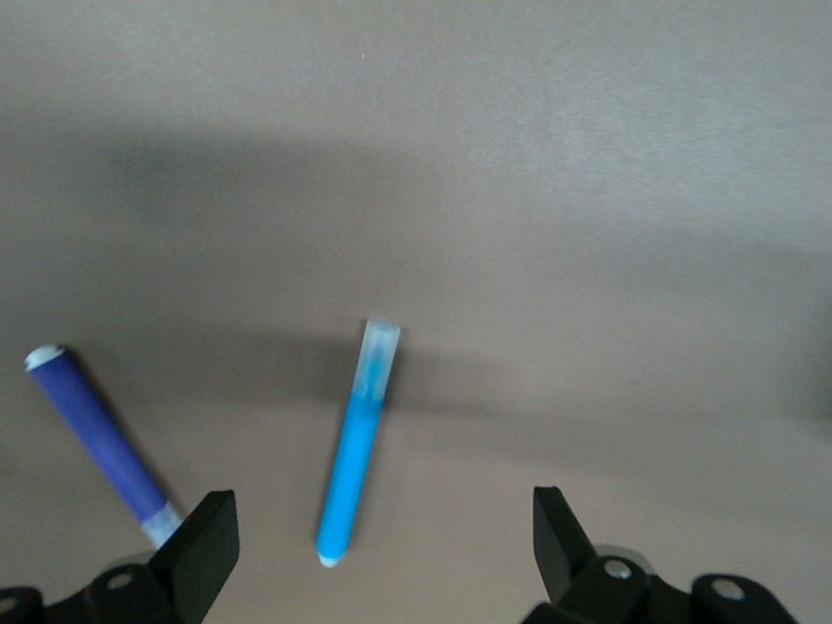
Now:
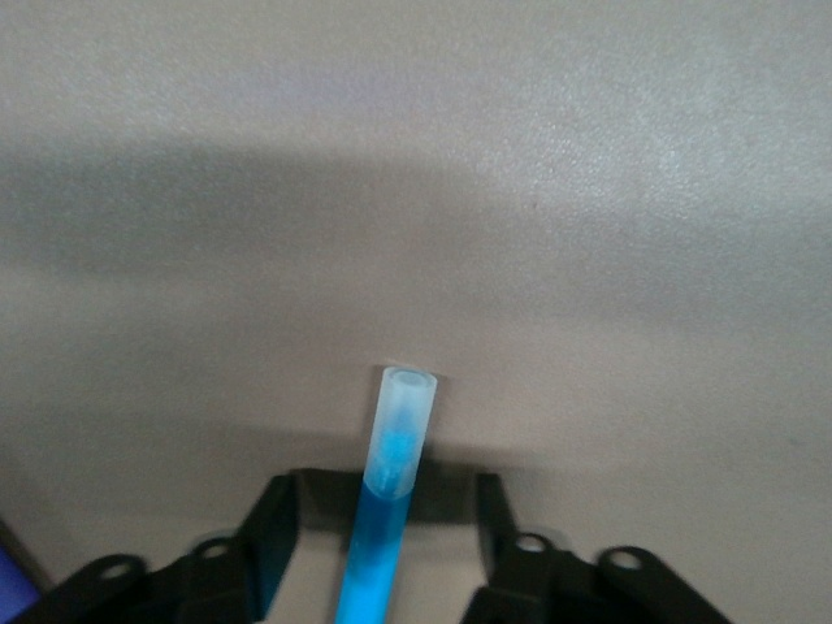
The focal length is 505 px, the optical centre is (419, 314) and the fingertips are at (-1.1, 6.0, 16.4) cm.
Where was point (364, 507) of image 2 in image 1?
[352, 406]
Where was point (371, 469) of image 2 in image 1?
[357, 384]
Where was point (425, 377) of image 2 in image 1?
[393, 327]
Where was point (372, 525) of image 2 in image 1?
[357, 415]
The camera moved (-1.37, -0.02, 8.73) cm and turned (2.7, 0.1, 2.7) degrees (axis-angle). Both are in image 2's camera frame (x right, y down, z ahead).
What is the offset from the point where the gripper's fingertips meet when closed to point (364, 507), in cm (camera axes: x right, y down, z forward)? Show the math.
Match in image 1: (352, 406)
Lens distortion: small
Corrected for the turn = (352, 406) rotated by (-2.7, -0.1, -2.7) degrees = (355, 434)
Shift in y = 434 - 507 = -73 px
Pixels from centre = 434 - 314 = 120 px
Depth = (focal length * move down - pixels from centre * move ahead) / shift = (505 * (-0.02) - 120 * 8.73) / (-73) = (-10.1 - 1047.6) / (-73) = -1057.7 / (-73) = 14.5 cm
Right of the camera = (x - centre x) * depth / focal length = (364 - 419) * 14.5 / 505 = -1.6 cm
Down from the camera = (y - centre y) * depth / focal length = (507 - 314) * 14.5 / 505 = 5.5 cm
Offset = (right, down, depth) - fingertips = (-1.6, 5.5, 14.5) - (-1.1, 6.0, 16.4) = (-0.5, -0.5, -1.9) cm
Between the fingers? yes
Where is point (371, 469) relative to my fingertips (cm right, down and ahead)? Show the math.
Match in image 1: (357, 384)
Lens distortion: small
Corrected for the turn = (357, 384) rotated by (-2.7, -0.1, -2.7) degrees = (360, 411)
Shift in y = 411 - 469 = -58 px
Pixels from centre = 411 - 314 = 97 px
Depth = (focal length * move down - pixels from centre * move ahead) / shift = (505 * (-0.02) - 97 * 8.73) / (-58) = (-10.1 - 846.81) / (-58) = -856.91 / (-58) = 14.8 cm
Right of the camera = (x - centre x) * depth / focal length = (371 - 419) * 14.8 / 505 = -1.4 cm
Down from the camera = (y - centre y) * depth / focal length = (469 - 314) * 14.8 / 505 = 4.5 cm
Offset = (right, down, depth) - fingertips = (-1.4, 4.5, 14.8) - (-1.1, 6.0, 16.4) = (-0.3, -1.5, -1.6) cm
Between the fingers? maybe
